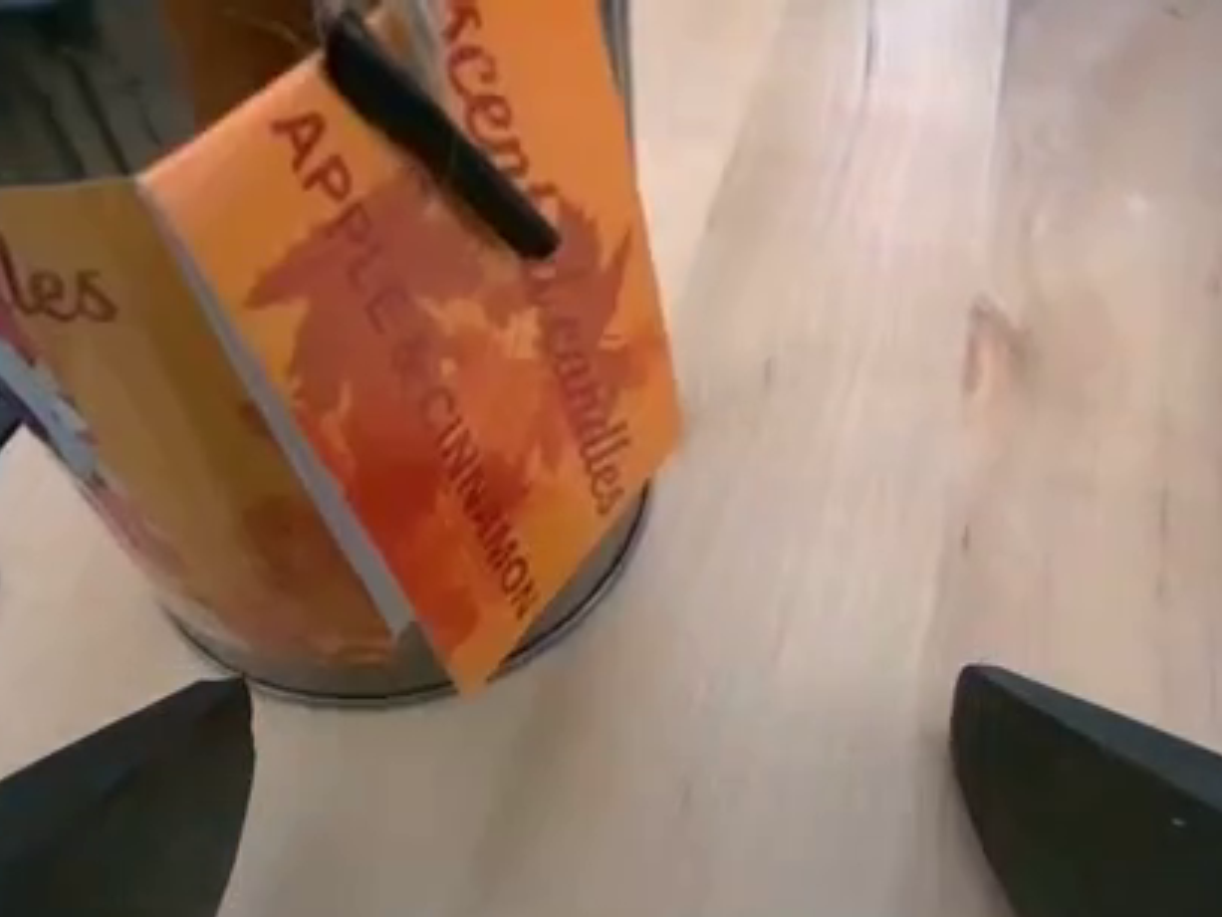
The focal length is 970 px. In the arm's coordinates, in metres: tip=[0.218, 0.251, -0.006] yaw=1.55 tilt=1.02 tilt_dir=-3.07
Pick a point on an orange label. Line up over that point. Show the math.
Orange label: pixel (437, 356)
Going straight down, the gripper lands at: (614, 706)
Error right in the picture ≈ -0.008 m
Error up in the picture ≈ 0.000 m
Picture right, in the arm's axes = (cos(yaw), sin(yaw)) = (cos(1.55), sin(1.55)) = (0.021, 1.000)
Picture up, in the arm's axes = (-sin(yaw), cos(yaw)) = (-1.000, 0.021)
Move = error right × picture right + error up × picture up = -0.008 × (0.021, 1.000) + 0.000 × (-1.000, 0.021) = (0.000, -0.008) m
New position = tip + move = (0.218, 0.251) + (0.000, -0.008) = (0.218, 0.243) m
Distance to move = √(0.000² + (-0.008)²) = 0.008 m
Lined up before moving (within 0.02 m)? 0.008 < 0.02, so yes
